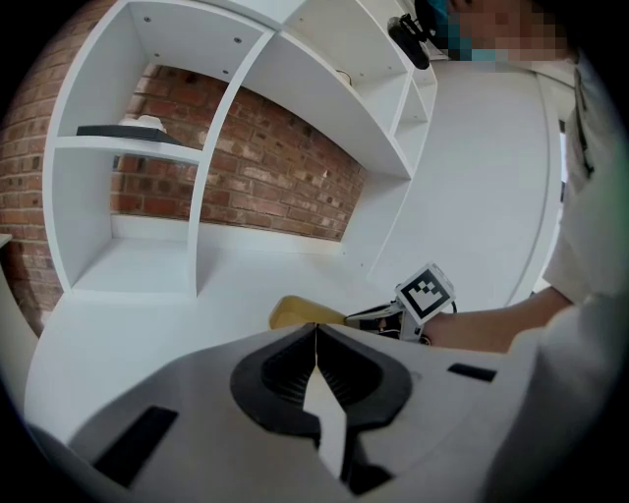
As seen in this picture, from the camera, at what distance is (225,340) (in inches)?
7.80

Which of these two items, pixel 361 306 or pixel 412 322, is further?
pixel 361 306

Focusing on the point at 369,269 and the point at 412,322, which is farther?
the point at 369,269

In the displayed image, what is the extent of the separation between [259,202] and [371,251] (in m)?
0.564

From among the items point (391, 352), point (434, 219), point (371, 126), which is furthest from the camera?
point (434, 219)

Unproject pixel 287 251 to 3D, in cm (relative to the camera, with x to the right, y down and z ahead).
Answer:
(-11.9, 0.9, 63.6)

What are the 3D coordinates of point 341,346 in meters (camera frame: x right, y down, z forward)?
(0.016, 0.057, 0.077)

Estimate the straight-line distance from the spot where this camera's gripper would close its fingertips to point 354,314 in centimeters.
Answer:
19.4

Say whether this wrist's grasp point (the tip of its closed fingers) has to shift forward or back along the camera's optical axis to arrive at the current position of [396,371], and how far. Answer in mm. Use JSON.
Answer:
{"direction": "back", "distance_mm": 64}

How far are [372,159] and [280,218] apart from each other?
485 mm

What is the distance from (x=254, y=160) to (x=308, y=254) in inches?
18.00

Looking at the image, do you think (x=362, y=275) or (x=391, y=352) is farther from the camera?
(x=362, y=275)

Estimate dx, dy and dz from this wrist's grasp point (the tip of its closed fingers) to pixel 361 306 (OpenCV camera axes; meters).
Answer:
(0.142, 0.129, 0.343)

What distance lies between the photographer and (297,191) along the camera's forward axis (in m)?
0.636

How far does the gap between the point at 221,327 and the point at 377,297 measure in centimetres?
53.8

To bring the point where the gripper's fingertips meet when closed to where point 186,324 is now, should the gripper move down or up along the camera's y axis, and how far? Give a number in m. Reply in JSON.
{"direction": "down", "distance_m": 0.072}

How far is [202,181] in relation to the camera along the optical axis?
17.6 centimetres

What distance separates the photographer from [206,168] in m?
0.172

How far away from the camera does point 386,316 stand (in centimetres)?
21.8

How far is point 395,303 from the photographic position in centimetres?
24.6

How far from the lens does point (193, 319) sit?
0.657ft

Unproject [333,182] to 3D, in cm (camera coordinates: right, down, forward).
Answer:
(9.9, -35.6, 73.6)

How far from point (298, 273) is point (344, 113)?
51.6cm

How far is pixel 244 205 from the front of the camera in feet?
1.716

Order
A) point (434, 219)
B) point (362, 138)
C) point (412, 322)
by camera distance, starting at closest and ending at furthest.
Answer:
point (412, 322) → point (362, 138) → point (434, 219)

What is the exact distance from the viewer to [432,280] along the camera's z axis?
172 mm

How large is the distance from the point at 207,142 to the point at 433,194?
78.7 cm
